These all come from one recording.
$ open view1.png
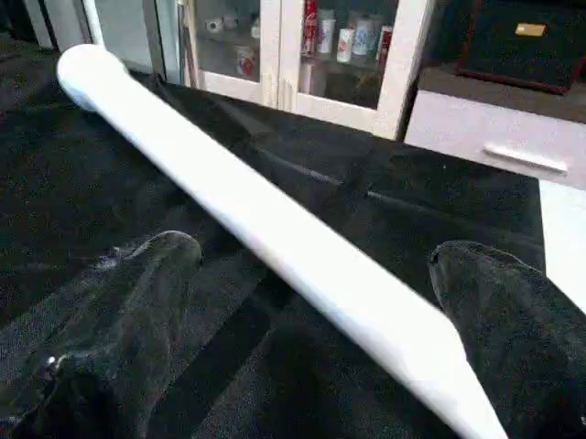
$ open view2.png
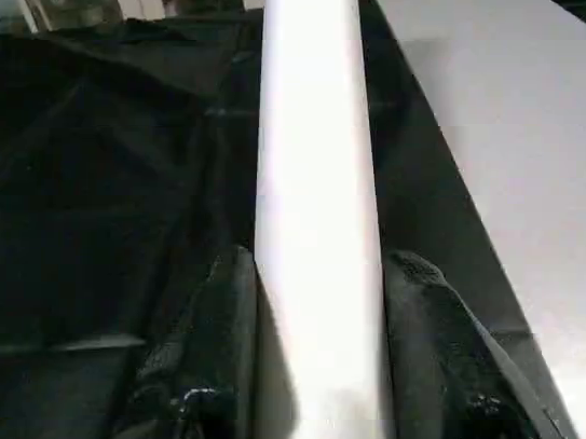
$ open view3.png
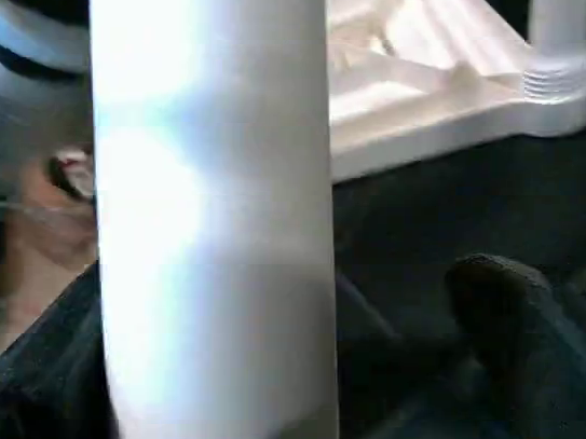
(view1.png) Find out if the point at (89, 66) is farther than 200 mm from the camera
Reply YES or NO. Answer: YES
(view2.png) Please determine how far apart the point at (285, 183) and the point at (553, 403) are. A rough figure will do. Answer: Going straight from the point at (285, 183) to the point at (553, 403) covers 160 mm.
